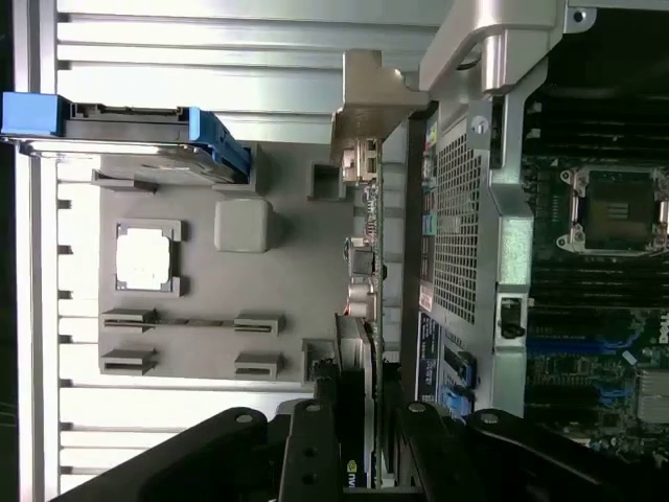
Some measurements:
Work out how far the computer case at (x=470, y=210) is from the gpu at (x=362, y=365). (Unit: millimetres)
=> about 136 millimetres
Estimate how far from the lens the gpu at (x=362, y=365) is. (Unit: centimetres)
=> about 14 centimetres
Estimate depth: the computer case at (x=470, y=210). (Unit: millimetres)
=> about 236 millimetres
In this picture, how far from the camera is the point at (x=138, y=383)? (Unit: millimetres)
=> about 372 millimetres
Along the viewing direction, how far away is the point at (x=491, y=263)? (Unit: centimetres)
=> about 20 centimetres
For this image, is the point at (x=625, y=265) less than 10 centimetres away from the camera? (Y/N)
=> N
